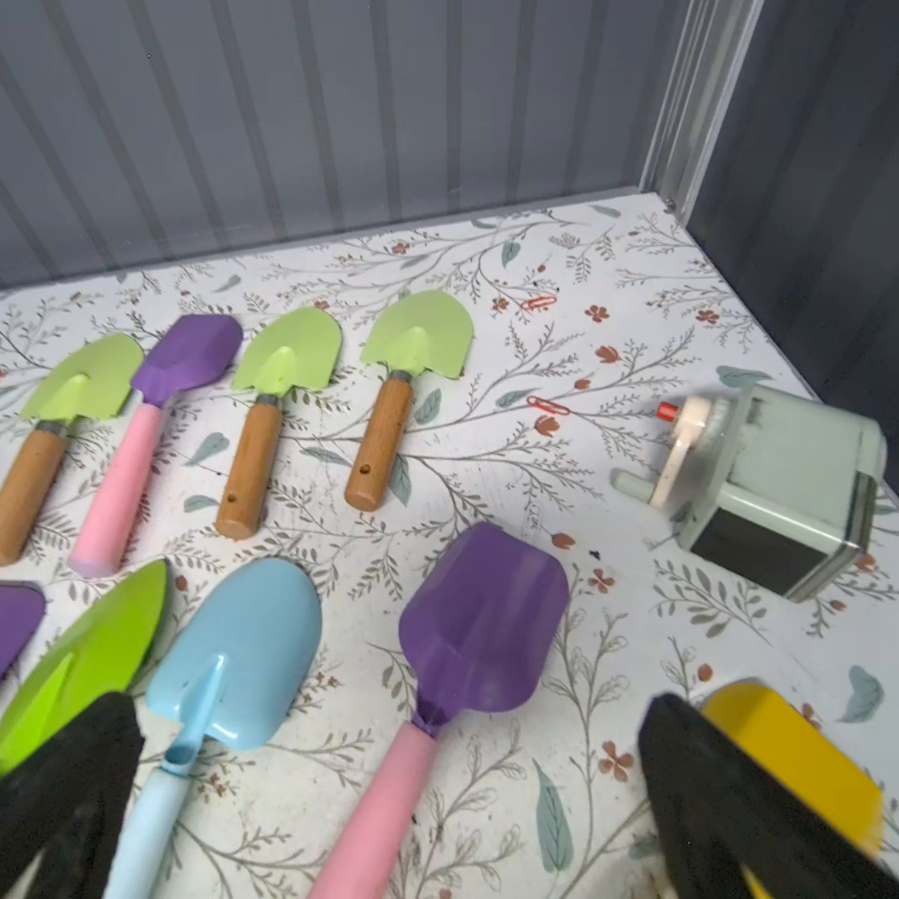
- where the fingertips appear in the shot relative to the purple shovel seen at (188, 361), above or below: below
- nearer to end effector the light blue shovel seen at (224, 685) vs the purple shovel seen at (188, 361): the light blue shovel
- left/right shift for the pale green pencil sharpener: 16.3 cm to the right
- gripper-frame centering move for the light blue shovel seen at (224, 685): 7.9 cm to the left, then 11.8 cm down
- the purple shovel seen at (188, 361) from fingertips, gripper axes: 14.5 cm to the left, then 3.5 cm down, then 27.9 cm forward
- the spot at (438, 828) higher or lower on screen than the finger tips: lower
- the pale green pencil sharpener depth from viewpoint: 22.4 cm
